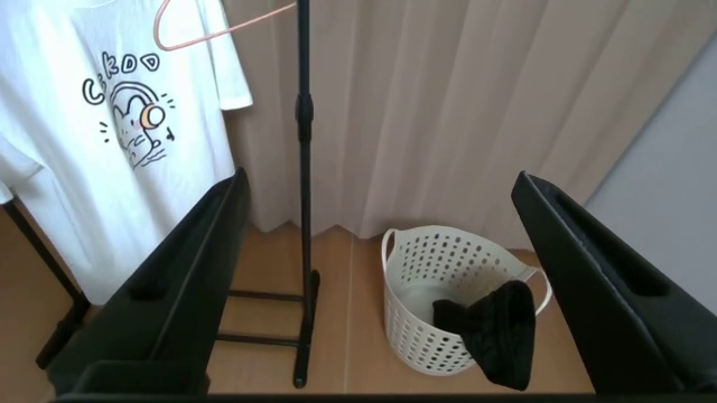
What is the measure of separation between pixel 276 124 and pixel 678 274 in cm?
122.8

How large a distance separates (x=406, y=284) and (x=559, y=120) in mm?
734

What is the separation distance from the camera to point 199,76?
0.78m

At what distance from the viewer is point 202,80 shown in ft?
2.58

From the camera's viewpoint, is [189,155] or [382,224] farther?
[382,224]

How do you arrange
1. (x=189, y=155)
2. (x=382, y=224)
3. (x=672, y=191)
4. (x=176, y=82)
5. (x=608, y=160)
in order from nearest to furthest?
1. (x=176, y=82)
2. (x=189, y=155)
3. (x=672, y=191)
4. (x=608, y=160)
5. (x=382, y=224)

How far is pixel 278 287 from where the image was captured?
1330 millimetres

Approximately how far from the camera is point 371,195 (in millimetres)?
1325

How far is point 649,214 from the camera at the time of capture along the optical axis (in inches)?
41.79

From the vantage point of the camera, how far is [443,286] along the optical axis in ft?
4.37

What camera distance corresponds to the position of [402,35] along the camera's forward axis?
3.093 feet

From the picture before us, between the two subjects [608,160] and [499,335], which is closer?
[499,335]

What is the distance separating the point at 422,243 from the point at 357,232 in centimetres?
34.2

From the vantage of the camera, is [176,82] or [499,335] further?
[499,335]

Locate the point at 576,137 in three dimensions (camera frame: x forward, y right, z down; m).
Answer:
(1.137, 0.689, -0.202)

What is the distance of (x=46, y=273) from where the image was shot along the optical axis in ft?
4.17

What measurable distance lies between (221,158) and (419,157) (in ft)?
2.07

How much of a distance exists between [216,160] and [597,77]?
3.453 ft

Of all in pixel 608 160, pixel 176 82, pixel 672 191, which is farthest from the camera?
pixel 608 160

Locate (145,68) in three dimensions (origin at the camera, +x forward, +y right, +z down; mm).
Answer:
(687, -406, -254)

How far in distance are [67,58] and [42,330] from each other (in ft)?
3.35

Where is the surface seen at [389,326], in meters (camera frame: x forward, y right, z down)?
(1.101, 0.097, 0.379)

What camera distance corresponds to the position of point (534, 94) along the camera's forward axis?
1.04 m
